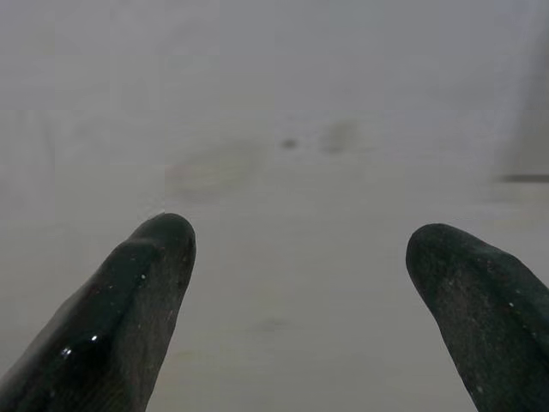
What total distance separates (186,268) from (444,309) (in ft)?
0.222

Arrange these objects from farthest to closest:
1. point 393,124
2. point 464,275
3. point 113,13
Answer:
point 393,124, point 113,13, point 464,275

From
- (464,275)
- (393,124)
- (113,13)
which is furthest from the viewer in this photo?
(393,124)

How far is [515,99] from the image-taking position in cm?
30.6

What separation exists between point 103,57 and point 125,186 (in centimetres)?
10.8

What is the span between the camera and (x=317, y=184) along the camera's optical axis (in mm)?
325

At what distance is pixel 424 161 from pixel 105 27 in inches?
11.43

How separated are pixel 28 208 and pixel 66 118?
0.093 m

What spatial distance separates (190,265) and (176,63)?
0.227 metres

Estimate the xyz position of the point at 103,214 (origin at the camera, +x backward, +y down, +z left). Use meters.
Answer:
(-0.323, 0.007, 0.161)

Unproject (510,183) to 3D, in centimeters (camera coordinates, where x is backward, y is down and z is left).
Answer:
(-33.6, -2.3, -22.5)

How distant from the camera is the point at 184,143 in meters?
0.304

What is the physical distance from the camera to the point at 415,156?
321 mm

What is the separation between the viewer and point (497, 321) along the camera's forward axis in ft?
0.216

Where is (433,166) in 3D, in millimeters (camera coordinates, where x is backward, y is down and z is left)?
(-325, -38, -145)

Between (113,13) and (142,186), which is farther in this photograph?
(142,186)

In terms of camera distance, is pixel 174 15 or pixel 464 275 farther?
pixel 174 15

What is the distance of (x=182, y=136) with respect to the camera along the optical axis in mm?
301

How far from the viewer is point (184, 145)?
30.5 centimetres

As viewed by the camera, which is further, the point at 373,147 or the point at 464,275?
the point at 373,147

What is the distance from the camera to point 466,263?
0.077 m

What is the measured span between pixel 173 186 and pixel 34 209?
12.8cm

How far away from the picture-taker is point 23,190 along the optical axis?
0.310 meters
